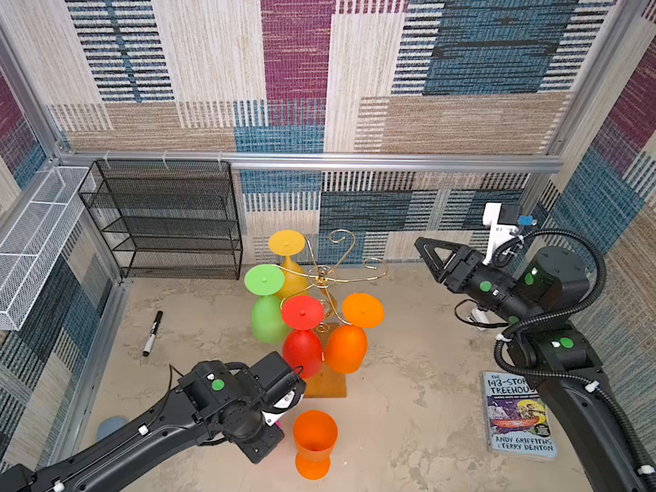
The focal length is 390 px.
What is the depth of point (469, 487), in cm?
82.7
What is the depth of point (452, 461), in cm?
86.5
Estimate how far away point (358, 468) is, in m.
0.86
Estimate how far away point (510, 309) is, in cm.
55.6
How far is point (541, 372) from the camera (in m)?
0.50
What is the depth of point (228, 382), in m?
0.49
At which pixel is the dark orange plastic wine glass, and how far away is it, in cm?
(315, 433), 79.6 cm
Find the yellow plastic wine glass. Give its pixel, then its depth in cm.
(288, 243), 80.2 cm
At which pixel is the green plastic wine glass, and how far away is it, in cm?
(264, 280), 74.2 cm
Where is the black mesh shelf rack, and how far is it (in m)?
(139, 207), 1.091 m
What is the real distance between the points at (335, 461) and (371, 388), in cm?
20.1
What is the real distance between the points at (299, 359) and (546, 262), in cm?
42.7
